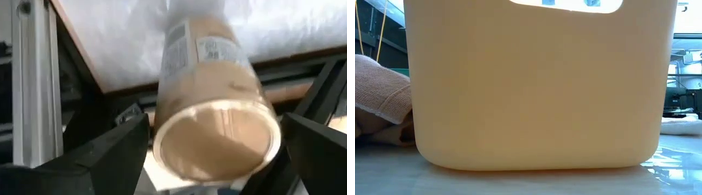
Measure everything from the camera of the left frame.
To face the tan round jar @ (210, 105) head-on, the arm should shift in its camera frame up.
